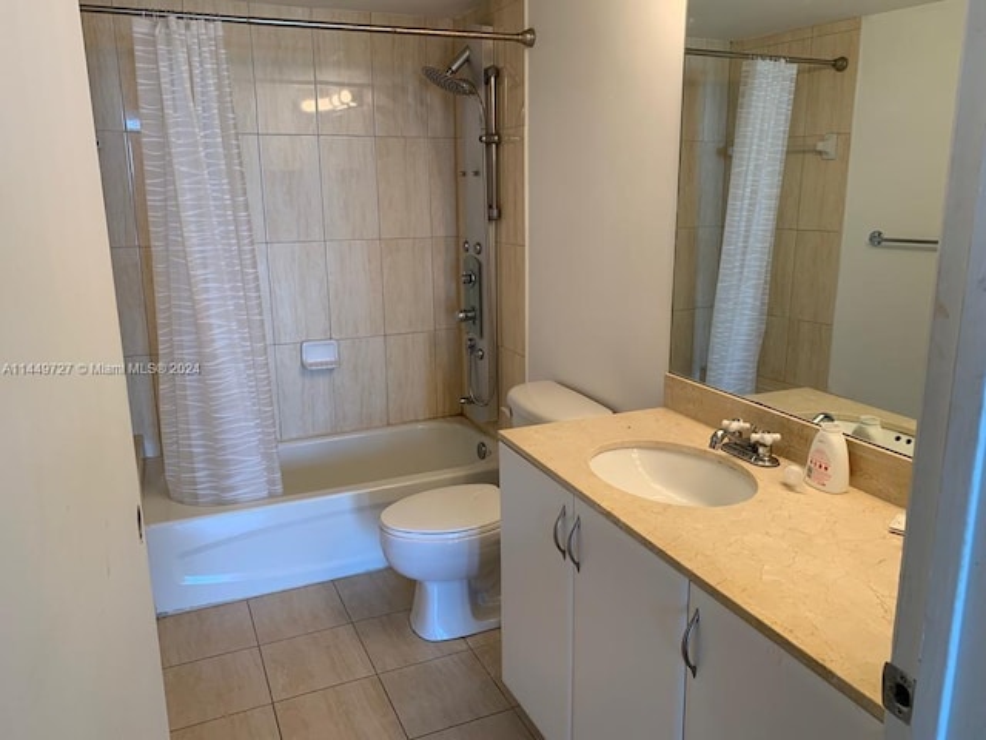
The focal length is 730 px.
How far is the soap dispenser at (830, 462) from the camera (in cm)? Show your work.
Edge pixels: (828, 422), (828, 493)
Real span ≈ 15.1 cm
Apparent span = 493 - 422 = 71 px
Depth = focal length × real span / apparent span = 730 × 15.1 / 71 = 155.3 cm
